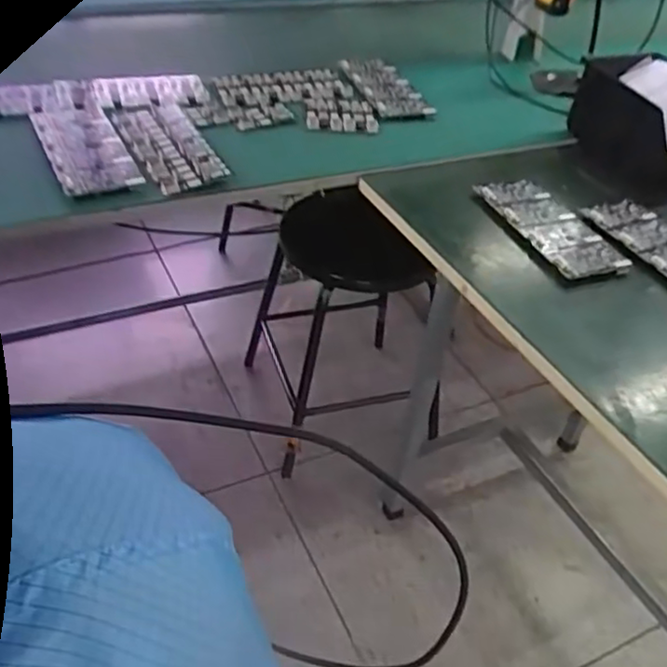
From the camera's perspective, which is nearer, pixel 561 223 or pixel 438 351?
pixel 561 223

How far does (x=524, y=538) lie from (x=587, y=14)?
3.233 ft

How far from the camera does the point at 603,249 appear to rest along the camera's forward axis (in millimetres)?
862

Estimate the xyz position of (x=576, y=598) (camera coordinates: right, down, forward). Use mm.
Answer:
(460, 502, 1300)

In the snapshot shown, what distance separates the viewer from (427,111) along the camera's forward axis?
3.679 ft

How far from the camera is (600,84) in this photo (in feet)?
3.306

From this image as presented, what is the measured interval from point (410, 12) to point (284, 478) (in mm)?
1084

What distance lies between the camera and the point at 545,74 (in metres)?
1.256

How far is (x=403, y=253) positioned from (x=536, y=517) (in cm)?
68.4

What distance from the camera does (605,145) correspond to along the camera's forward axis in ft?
3.404

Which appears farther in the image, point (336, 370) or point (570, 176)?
point (336, 370)

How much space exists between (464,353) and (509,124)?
67.5 centimetres

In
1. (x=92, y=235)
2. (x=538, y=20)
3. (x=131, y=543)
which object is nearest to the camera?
(x=131, y=543)

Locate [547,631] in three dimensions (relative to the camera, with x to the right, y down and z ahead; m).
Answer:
(0.392, 0.546, 1.259)

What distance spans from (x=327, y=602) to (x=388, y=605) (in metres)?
0.119

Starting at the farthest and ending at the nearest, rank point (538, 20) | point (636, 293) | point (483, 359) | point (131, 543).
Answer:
1. point (483, 359)
2. point (538, 20)
3. point (636, 293)
4. point (131, 543)

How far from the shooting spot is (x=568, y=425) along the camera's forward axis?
1544mm

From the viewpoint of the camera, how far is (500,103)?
1181 mm

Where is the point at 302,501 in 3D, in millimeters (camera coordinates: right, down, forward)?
(-64, 347, 1417)

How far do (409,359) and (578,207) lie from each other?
33.13 inches

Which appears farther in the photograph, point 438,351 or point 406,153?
point 438,351

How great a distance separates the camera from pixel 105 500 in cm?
24.6

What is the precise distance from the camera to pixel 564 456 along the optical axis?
1556mm
